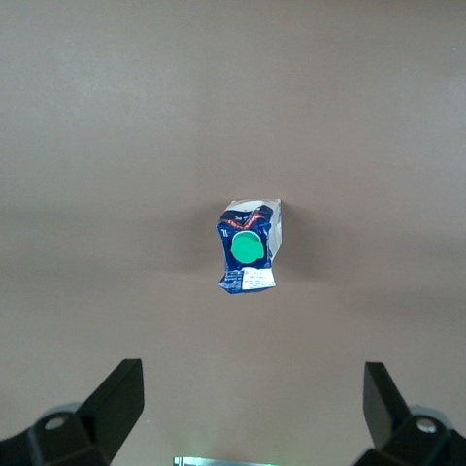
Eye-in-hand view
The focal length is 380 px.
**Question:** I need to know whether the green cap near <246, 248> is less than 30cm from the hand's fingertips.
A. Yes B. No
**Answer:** A

